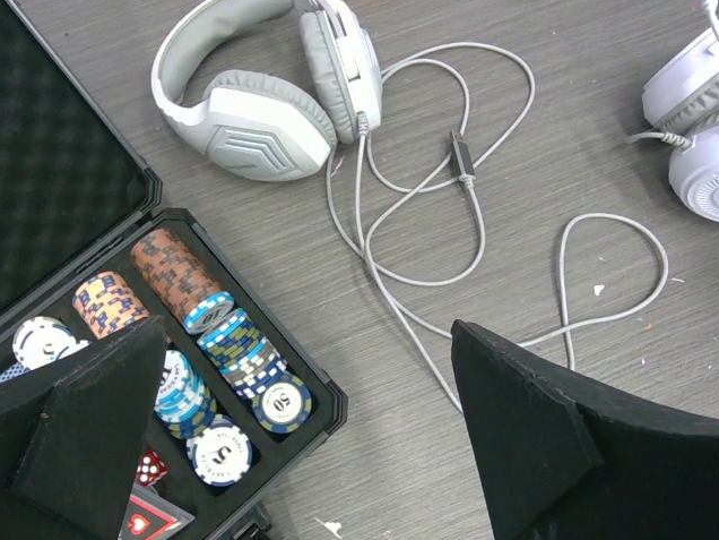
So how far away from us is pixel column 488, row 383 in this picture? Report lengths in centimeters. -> 12.2 cm.
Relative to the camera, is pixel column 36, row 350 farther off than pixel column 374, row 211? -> No.
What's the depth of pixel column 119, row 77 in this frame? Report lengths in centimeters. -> 46.2 cm.
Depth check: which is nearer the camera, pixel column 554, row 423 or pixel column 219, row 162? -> Pixel column 554, row 423.
